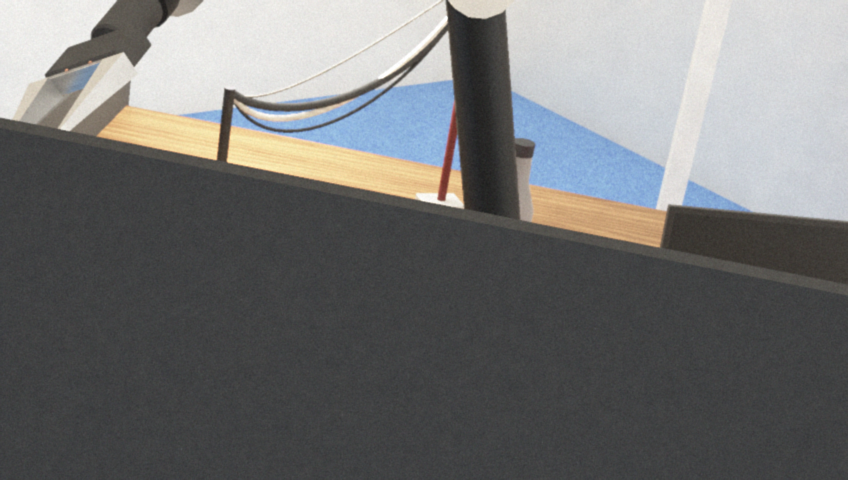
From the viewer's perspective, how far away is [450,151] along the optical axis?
2.332 metres

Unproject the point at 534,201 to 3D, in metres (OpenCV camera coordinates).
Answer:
(0.175, -0.061, 2.465)

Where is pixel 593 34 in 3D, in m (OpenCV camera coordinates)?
(0.512, -0.621, 4.694)

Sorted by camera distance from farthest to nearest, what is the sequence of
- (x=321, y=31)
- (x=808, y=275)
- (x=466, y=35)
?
(x=321, y=31)
(x=808, y=275)
(x=466, y=35)

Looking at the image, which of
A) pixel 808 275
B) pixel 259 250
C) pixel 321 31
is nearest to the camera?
pixel 259 250

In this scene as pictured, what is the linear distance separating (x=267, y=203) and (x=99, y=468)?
0.923ft

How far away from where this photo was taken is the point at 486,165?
1.627 m

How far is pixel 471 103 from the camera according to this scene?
1.597m

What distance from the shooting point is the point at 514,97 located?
493.9 cm

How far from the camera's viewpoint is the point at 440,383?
118.9cm

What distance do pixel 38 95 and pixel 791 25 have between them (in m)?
2.930

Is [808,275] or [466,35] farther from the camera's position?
[808,275]

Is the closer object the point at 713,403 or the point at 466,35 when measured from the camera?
the point at 713,403

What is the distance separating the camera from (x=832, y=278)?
2023 mm

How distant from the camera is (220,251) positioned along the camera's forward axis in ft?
3.835

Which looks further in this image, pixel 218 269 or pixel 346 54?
pixel 346 54

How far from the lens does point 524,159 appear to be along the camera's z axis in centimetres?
202.1

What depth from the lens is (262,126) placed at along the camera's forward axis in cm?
220.9

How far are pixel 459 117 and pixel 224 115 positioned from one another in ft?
2.116

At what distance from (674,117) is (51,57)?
1.765 meters

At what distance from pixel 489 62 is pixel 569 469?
20.37 inches

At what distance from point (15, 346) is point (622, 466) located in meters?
0.484

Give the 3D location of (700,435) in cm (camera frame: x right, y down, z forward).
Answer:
(20.9, 14.8, 117.7)
